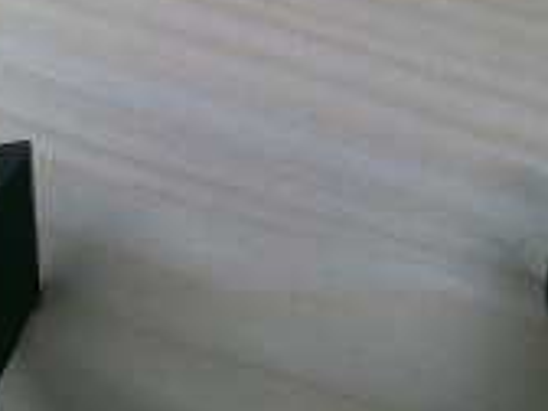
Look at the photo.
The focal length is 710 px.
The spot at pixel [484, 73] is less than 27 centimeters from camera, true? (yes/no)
yes
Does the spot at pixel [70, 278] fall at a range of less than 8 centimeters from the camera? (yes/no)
no
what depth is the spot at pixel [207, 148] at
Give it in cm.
approximately 11.5 centimeters
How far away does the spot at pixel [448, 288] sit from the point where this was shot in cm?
approximately 10.9 centimeters
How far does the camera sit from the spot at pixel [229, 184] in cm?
approximately 11.3 centimeters
